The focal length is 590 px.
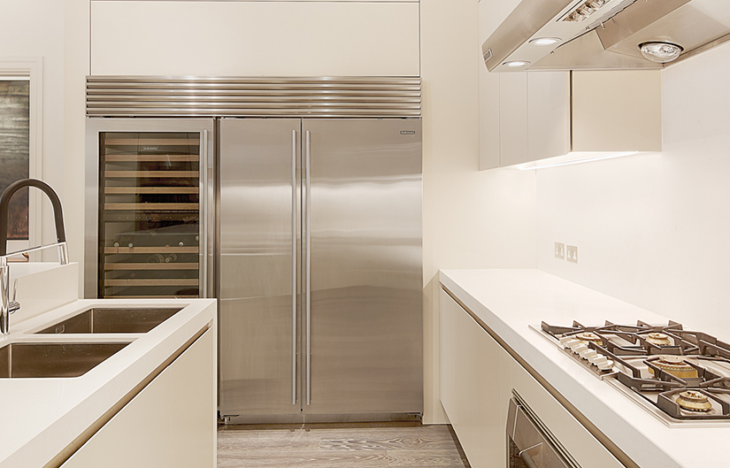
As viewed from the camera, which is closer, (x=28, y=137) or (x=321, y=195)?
(x=321, y=195)

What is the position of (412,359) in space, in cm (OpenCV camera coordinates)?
(26, 69, 326)

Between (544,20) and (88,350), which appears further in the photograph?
(88,350)

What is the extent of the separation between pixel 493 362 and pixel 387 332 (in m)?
1.24

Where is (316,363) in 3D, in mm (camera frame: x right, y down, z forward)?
(-263, 695, 3215)

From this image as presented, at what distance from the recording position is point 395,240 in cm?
323

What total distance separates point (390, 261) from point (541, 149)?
123 cm

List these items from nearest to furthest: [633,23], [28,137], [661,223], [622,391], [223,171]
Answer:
[622,391]
[633,23]
[661,223]
[223,171]
[28,137]

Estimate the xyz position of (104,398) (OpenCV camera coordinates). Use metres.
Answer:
(-0.53, 0.33, 1.21)

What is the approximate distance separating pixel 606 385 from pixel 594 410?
0.09 meters

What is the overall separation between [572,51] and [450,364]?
1.67 meters

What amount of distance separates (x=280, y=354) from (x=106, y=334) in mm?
1599

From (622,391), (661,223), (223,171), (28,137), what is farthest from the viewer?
(28,137)

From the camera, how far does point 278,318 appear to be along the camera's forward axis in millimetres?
3188

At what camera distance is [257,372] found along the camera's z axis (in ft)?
10.5

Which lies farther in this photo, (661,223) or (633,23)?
(661,223)

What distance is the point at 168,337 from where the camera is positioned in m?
1.65

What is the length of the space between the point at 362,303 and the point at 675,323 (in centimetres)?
171

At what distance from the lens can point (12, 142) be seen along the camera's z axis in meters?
4.30

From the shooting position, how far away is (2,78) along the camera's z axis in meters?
3.91

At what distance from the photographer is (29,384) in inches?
47.7

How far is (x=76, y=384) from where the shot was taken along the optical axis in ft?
3.97

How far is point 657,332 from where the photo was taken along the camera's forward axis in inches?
65.5
